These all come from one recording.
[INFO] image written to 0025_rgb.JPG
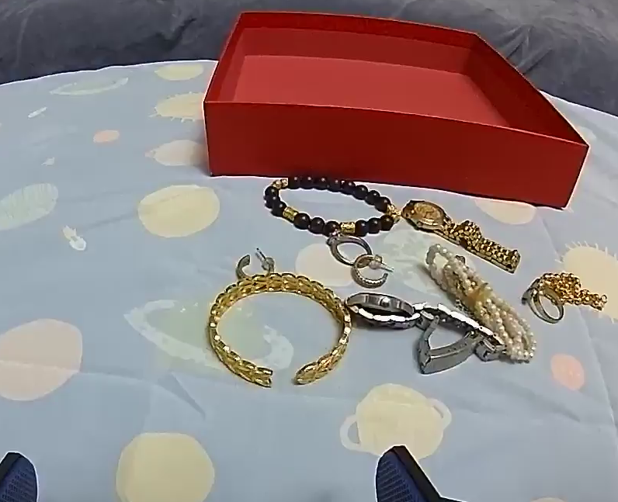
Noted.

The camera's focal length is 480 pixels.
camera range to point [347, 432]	17 cm
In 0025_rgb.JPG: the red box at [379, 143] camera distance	28 cm
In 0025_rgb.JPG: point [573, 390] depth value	19 cm
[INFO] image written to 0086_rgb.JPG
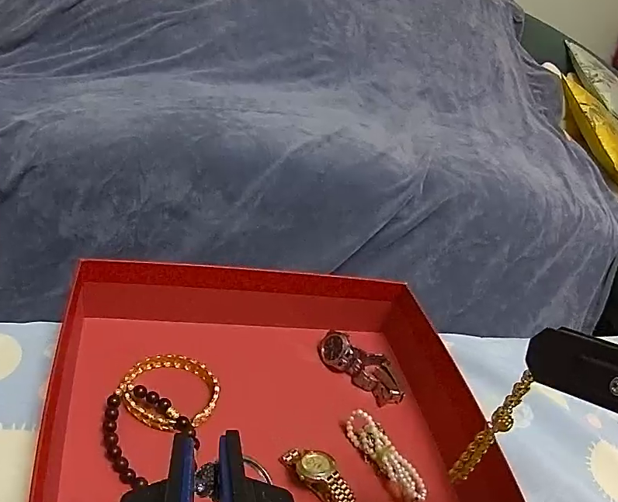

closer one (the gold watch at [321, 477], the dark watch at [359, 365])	The gold watch
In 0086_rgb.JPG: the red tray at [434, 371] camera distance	31 cm
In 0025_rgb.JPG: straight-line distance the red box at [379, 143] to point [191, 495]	21 cm
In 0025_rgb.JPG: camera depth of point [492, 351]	20 cm
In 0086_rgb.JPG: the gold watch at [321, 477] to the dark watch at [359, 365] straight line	11 cm
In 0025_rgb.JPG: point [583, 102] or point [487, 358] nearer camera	Point [487, 358]
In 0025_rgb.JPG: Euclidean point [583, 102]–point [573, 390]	94 cm
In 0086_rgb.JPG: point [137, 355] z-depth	29 cm
